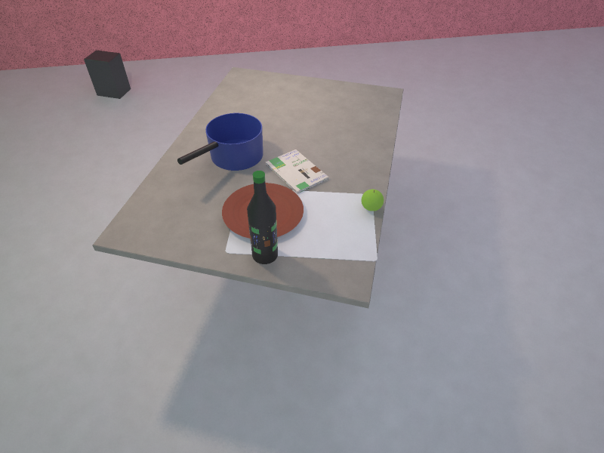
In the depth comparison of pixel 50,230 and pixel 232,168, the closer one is pixel 232,168.
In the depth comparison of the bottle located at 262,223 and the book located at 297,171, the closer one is the bottle.
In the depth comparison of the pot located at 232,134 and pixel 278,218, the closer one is pixel 278,218.
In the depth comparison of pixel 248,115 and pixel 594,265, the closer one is pixel 248,115.
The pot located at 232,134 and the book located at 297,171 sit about 0.32 m from each other.
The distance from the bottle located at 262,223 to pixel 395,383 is 0.94 m.
